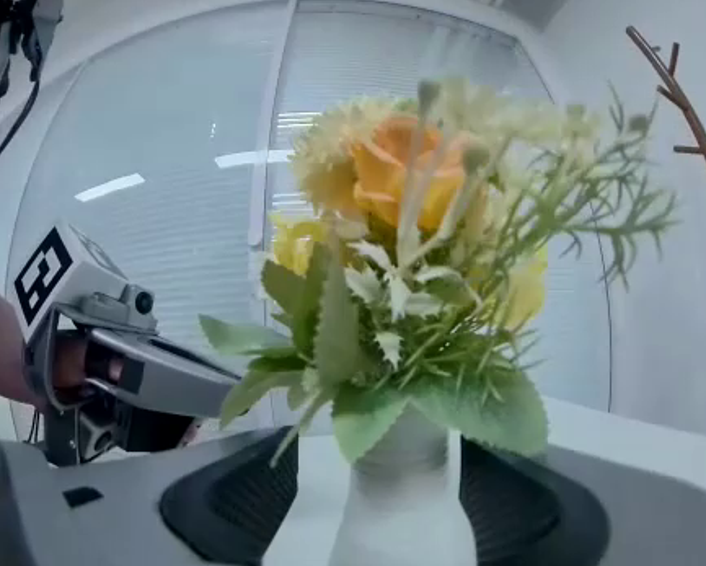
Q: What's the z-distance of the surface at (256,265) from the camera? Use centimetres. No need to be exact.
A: 57 centimetres
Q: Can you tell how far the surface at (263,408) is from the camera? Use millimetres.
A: 500 millimetres
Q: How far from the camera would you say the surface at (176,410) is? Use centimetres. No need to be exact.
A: 12 centimetres
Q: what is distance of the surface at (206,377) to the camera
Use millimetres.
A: 134 millimetres
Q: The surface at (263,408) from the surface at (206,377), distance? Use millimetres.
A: 444 millimetres
